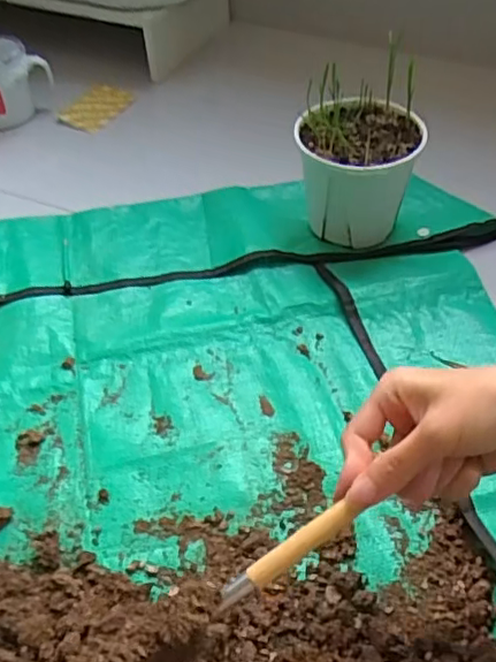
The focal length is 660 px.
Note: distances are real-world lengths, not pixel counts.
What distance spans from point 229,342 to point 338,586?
0.22 meters

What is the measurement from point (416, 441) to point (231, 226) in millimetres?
383

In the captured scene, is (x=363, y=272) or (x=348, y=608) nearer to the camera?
(x=348, y=608)

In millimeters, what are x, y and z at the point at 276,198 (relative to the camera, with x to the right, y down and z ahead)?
(30, -136, 689)

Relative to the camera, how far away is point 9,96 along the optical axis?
765 mm

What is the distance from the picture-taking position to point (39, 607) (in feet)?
1.28

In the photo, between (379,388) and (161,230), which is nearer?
(379,388)

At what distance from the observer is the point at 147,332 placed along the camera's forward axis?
1.860ft

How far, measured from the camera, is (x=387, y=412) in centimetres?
34.9

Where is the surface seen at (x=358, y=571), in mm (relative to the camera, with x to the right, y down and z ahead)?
(72, 157, 423)

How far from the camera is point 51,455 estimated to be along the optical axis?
0.49 meters

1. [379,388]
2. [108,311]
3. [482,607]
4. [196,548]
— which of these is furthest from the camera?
[108,311]

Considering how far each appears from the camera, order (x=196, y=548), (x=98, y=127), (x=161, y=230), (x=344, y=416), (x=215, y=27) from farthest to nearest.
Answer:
(x=215, y=27) > (x=98, y=127) > (x=161, y=230) > (x=344, y=416) > (x=196, y=548)

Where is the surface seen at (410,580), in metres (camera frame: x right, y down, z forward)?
(0.105, 0.162, 0.417)

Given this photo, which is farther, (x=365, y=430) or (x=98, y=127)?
(x=98, y=127)

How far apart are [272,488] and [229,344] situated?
5.49 inches

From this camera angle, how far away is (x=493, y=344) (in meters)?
0.55

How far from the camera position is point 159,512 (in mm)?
460

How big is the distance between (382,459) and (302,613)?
0.13m

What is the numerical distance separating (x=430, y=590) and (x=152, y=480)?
0.671 feet

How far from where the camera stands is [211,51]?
97.7 cm

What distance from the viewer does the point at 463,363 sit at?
543mm

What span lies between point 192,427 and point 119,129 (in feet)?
1.48
